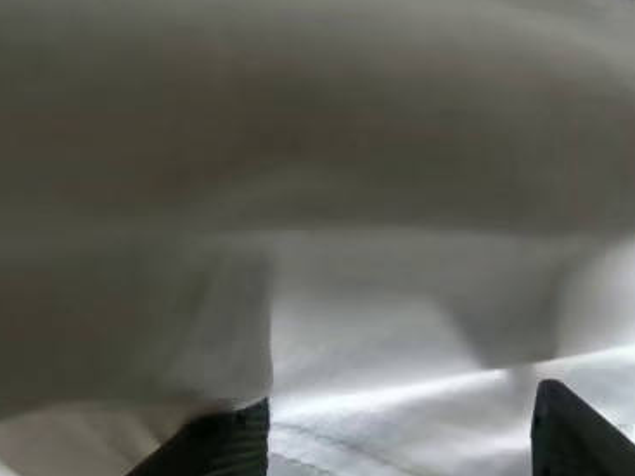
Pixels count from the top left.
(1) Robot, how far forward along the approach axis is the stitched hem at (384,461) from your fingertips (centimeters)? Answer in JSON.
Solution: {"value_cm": 0.8}
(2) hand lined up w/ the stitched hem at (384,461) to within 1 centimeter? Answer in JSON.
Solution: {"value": false}
